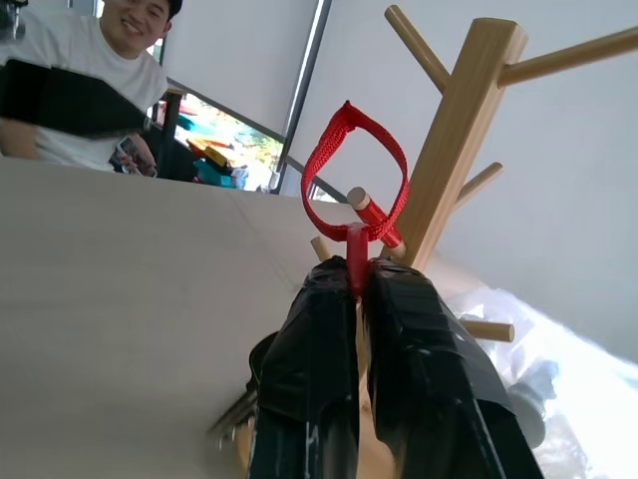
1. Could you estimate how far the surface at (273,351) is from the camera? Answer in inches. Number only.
2.5
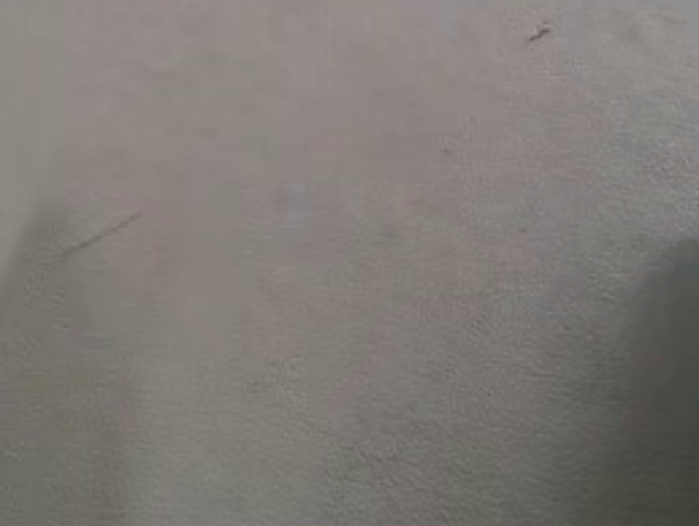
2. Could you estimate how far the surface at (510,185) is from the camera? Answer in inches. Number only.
4.5
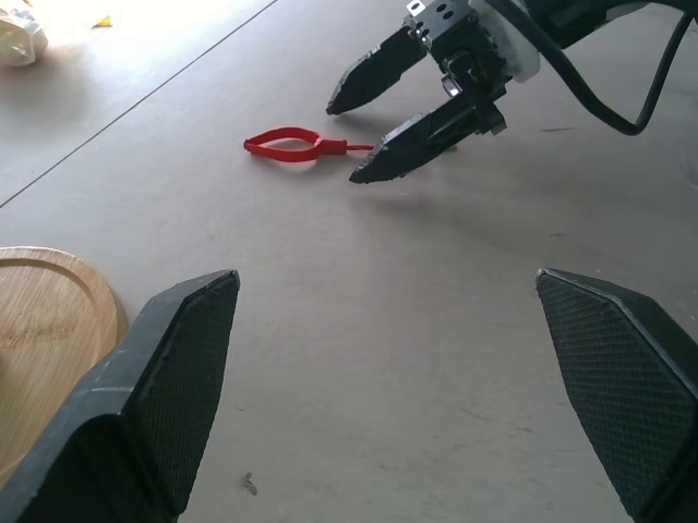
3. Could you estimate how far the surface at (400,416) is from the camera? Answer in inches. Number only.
6.9
